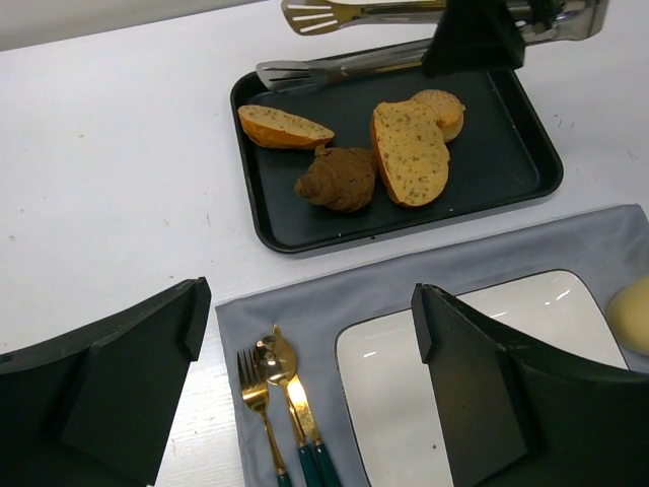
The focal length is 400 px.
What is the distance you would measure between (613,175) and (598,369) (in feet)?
1.604

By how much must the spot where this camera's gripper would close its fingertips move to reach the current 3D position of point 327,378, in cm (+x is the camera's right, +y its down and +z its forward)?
(0.8, 10.7, 22.3)

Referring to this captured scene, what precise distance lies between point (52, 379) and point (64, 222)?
439 millimetres

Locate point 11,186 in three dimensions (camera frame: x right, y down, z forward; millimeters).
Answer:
(-360, -70, 453)

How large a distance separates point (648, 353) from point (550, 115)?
28.8 cm

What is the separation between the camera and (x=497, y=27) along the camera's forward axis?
247 mm

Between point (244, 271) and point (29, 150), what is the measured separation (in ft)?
1.010

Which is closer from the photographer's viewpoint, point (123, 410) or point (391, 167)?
point (123, 410)

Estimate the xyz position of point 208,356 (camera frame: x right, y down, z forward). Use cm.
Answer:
(-11.2, 10.6, 38.4)

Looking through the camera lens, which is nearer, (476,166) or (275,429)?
(275,429)

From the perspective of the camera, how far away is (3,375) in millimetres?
61

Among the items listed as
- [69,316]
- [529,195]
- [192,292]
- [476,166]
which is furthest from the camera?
[476,166]

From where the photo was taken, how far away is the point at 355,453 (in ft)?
1.147

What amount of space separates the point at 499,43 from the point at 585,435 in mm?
275

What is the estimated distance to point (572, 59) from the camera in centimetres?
51.4

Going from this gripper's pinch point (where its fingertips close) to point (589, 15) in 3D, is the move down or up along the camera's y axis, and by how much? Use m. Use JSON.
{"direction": "up", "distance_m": 0.172}

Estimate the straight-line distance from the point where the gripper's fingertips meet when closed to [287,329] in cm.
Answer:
25.1

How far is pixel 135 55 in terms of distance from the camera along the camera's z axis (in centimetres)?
52.0

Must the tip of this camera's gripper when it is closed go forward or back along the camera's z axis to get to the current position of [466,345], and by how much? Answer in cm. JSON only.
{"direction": "back", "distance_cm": 5.1}

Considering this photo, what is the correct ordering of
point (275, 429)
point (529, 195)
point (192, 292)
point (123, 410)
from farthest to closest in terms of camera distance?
point (529, 195), point (275, 429), point (192, 292), point (123, 410)

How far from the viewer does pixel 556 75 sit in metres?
0.505

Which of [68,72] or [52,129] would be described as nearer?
[52,129]

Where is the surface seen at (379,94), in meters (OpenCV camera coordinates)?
(0.069, -0.190, 0.496)

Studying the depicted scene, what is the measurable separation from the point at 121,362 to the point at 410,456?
0.317 meters

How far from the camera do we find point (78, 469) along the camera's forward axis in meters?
0.081

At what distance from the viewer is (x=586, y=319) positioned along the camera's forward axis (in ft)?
1.205

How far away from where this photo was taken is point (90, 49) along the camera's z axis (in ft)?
1.722
